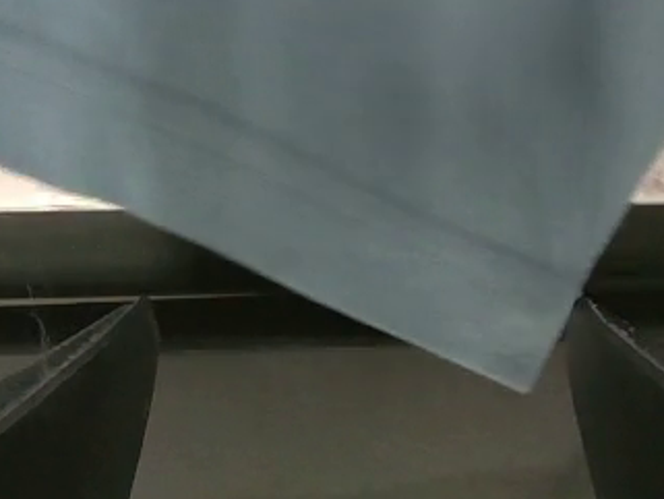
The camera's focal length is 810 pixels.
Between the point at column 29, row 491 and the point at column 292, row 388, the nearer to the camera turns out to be the point at column 29, row 491.
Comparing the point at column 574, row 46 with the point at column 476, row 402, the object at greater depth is the point at column 476, row 402.
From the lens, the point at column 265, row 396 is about 17 cm away.
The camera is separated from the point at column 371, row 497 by 18 cm.
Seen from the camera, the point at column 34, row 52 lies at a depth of 14 cm.
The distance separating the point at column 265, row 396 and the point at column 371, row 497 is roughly 3 cm.
